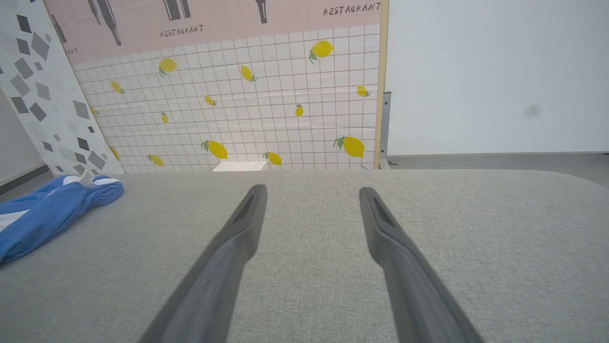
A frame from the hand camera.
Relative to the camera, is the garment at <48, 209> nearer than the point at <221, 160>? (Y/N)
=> Y.
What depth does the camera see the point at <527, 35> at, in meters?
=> 0.805
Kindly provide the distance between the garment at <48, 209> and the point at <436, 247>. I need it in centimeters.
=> 53.4
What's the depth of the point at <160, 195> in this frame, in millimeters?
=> 416
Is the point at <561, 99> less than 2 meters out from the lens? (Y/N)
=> Y.
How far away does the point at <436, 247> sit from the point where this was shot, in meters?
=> 0.255
